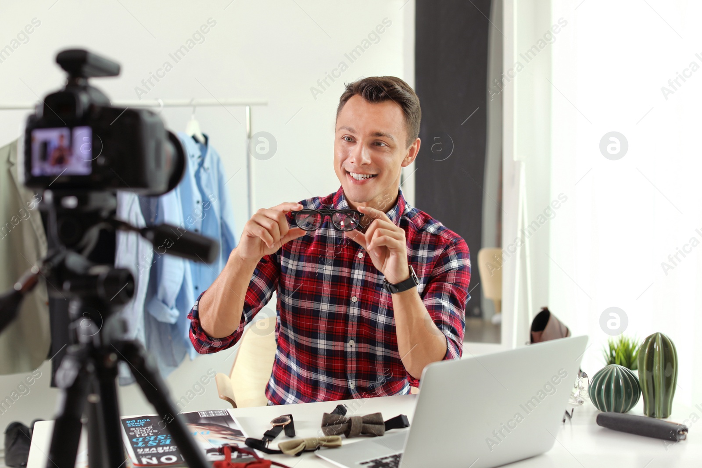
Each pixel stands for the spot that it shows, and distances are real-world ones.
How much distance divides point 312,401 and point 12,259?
149 centimetres

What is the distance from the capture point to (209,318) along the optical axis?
54.6 inches

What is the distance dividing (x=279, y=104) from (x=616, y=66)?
61.2 inches

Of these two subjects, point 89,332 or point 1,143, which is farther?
point 1,143

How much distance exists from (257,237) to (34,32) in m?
2.04

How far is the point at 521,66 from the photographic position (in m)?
2.58

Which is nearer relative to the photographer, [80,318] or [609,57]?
[80,318]

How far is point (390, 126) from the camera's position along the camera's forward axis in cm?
153

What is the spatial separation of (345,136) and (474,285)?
1.50 meters

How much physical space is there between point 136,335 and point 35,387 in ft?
2.21

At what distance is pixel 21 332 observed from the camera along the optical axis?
218 centimetres

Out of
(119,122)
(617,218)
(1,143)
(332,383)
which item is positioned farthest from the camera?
(1,143)

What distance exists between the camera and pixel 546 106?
8.47 feet

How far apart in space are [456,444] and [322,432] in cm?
32

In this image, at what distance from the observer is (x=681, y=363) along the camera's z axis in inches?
65.8

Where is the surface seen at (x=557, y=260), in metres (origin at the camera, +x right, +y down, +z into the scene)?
(0.94, 0.12, 2.51)

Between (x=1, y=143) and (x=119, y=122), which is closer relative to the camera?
(x=119, y=122)

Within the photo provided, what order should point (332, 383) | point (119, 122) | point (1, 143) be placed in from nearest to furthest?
1. point (119, 122)
2. point (332, 383)
3. point (1, 143)

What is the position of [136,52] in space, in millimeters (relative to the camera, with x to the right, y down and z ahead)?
(-1036, -876, 2656)

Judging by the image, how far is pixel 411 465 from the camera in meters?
0.85

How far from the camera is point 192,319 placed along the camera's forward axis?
1.44m

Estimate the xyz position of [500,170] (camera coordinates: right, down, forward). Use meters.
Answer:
(0.73, -0.31, 2.67)

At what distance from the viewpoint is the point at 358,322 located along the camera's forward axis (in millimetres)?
1510
